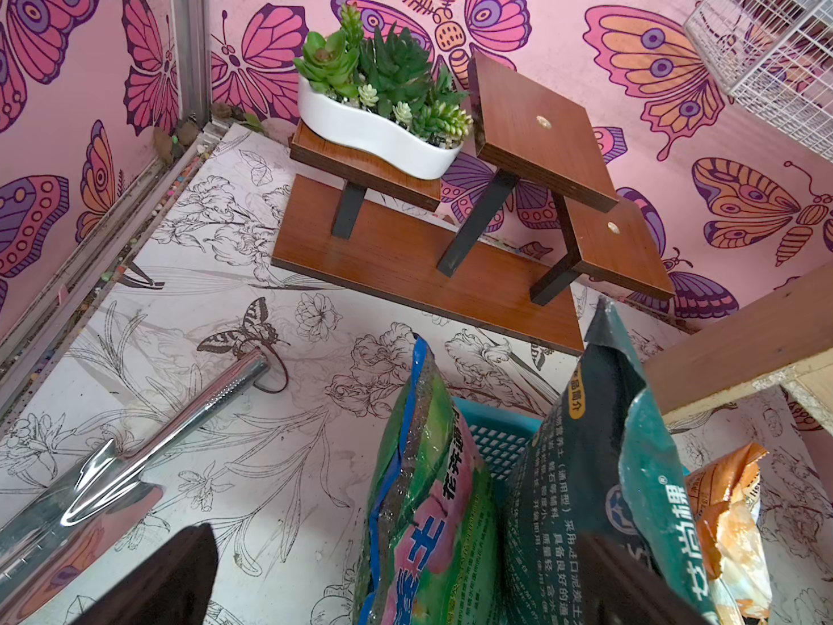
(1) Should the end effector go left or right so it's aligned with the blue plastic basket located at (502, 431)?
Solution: right
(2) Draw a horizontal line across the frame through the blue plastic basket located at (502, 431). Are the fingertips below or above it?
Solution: below
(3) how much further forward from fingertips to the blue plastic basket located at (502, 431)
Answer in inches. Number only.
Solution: 8.3
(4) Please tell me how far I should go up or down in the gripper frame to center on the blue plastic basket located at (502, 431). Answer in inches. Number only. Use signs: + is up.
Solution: -5.7
